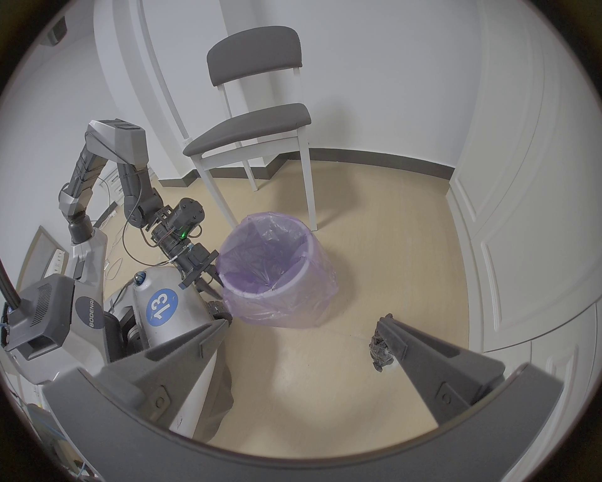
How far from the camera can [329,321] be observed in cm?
46.3

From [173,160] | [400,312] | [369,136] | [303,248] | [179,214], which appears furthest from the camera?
[173,160]

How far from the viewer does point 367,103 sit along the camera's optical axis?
68.1 centimetres

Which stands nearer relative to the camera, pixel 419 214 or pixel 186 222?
pixel 186 222

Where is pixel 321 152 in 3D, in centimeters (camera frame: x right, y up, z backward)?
(14.5, 60.3, -102.5)

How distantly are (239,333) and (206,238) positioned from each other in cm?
51.7

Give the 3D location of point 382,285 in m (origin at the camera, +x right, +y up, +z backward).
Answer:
(0.274, -0.147, -0.502)

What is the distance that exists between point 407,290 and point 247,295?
498 mm

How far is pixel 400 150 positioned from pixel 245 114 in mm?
879

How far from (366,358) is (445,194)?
946 millimetres

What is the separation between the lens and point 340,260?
583 millimetres

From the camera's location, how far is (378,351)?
311mm

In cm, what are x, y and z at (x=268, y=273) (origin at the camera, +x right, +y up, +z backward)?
(-9.1, -9.0, -45.4)

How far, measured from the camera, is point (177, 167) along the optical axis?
1042 millimetres

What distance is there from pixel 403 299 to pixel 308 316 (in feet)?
1.055

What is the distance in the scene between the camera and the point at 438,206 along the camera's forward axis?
2.200 feet

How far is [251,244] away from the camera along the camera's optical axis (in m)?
0.440

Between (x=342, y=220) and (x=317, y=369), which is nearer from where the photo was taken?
(x=317, y=369)

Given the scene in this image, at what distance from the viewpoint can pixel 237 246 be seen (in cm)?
41.3

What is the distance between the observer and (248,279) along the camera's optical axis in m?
0.405

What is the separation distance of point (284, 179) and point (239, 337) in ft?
2.861

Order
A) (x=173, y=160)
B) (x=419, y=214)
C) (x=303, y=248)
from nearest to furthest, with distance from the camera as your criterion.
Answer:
1. (x=303, y=248)
2. (x=419, y=214)
3. (x=173, y=160)

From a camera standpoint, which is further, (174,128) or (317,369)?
(174,128)
